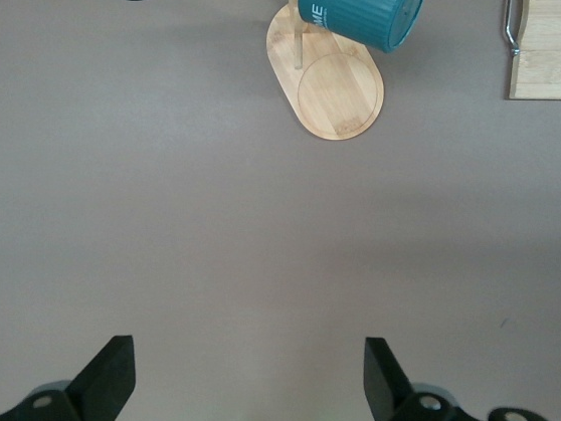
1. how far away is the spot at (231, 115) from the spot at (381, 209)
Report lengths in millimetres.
That's roughly 281 millimeters.
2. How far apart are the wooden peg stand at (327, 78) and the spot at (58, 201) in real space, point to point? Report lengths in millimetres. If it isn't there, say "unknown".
They're about 485 millimeters apart.
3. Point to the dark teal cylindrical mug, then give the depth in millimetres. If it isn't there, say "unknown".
(362, 6), 351 millimeters
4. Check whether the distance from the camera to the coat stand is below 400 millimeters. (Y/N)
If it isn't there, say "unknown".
unknown
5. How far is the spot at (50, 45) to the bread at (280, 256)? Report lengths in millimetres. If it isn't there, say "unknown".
unknown
